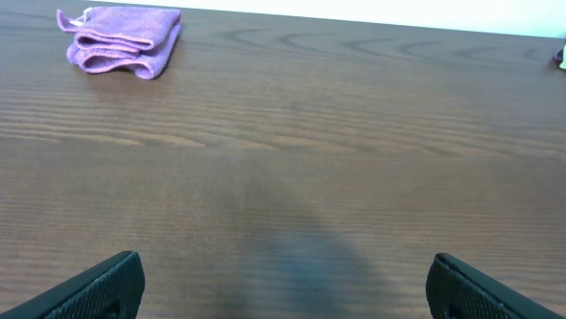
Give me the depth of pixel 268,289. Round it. 0.22 m
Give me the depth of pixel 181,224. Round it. 0.25 m
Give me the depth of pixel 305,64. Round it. 0.45 m
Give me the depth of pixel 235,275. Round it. 0.23 m
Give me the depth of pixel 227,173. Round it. 0.29 m
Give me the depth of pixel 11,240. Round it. 0.23 m
